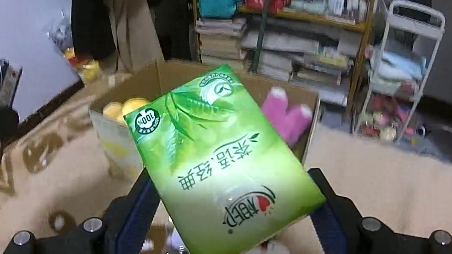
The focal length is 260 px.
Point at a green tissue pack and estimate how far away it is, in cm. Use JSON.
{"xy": [225, 163], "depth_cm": 9.2}
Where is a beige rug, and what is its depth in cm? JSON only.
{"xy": [425, 226], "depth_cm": 25.3}
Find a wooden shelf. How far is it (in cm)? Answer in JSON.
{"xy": [304, 17], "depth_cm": 88.7}
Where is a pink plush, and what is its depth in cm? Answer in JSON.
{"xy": [287, 116], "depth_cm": 31.1}
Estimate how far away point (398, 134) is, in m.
0.862
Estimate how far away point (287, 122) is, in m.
0.305
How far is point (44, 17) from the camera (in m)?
0.920
